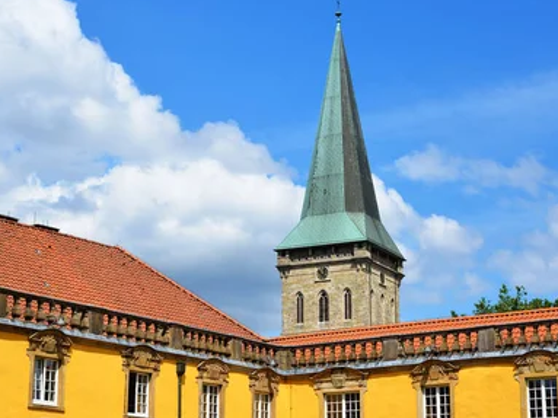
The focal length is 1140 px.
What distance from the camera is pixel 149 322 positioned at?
34.5 meters

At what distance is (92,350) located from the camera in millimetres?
32553

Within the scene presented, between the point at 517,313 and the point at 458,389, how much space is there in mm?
3227

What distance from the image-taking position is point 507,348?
34.7 meters

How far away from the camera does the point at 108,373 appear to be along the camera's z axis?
32906 millimetres

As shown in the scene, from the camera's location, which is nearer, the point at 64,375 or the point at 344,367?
the point at 64,375

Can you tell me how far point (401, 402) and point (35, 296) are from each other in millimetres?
12271

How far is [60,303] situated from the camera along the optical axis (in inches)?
1253

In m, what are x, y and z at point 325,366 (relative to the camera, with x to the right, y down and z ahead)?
(1.56, 5.27, 38.24)

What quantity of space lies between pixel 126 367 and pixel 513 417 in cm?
1158

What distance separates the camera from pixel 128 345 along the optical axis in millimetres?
33637

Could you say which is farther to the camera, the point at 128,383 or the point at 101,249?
the point at 101,249

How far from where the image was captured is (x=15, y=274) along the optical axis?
110 ft

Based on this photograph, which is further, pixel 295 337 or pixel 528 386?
pixel 295 337

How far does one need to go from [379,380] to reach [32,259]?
38.3 ft

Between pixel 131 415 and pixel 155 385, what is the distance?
1291 mm

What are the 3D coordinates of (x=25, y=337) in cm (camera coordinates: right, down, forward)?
(-690, 349, 3073)

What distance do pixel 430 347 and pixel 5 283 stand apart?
13.3 metres

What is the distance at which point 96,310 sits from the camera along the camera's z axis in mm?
32799

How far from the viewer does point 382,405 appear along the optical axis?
3650cm

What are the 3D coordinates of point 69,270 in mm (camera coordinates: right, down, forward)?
(-6719, 1960, 36245)
